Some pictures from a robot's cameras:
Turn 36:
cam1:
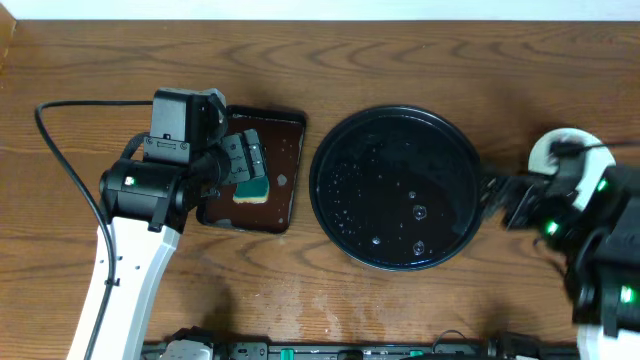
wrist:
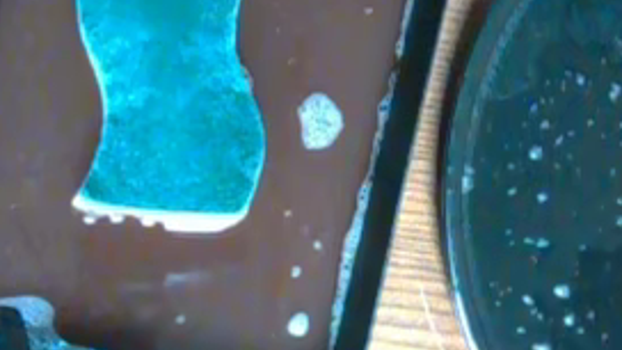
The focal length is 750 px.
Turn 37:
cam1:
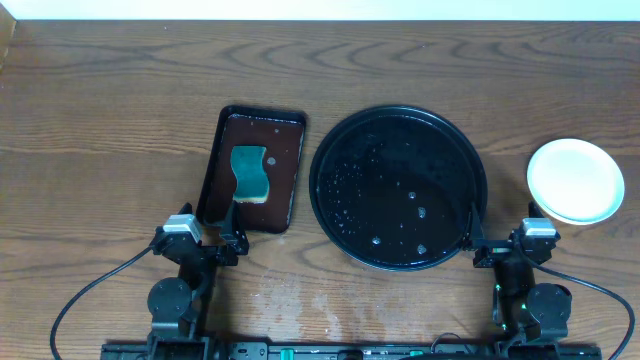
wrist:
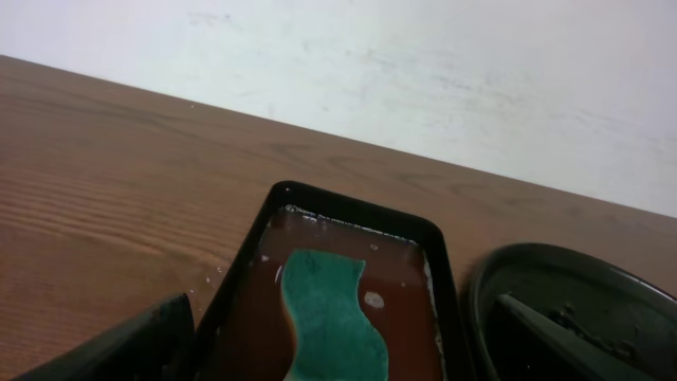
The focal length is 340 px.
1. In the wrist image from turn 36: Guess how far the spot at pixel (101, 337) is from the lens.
319 mm
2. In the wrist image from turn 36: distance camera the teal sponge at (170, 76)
301 mm
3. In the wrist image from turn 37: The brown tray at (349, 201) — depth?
379 mm
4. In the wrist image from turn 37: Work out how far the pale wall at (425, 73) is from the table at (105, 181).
459 mm
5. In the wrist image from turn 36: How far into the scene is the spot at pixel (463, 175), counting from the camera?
346 mm
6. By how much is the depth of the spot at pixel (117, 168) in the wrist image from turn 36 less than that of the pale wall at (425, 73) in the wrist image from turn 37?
246 mm
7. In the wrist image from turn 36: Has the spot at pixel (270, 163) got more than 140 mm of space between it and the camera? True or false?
true
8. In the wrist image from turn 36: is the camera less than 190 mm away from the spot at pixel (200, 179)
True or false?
false
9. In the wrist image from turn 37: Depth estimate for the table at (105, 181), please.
357 mm
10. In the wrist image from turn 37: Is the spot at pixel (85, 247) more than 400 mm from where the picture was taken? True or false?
false
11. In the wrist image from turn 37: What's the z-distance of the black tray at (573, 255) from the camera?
442 mm
